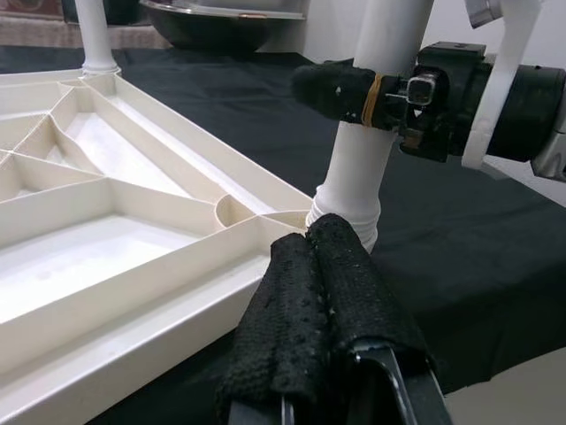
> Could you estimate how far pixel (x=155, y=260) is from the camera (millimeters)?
199 millimeters.
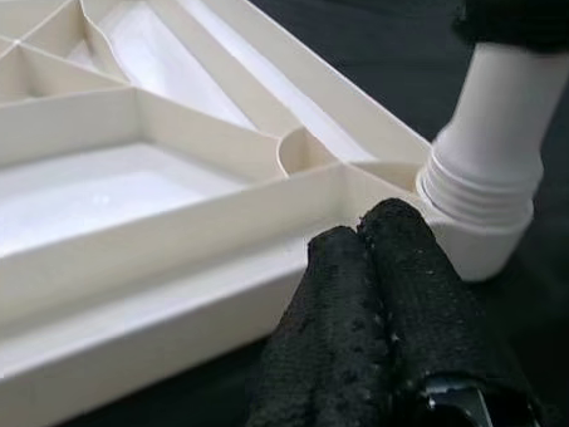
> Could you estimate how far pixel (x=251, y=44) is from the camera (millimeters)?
414 millimeters.
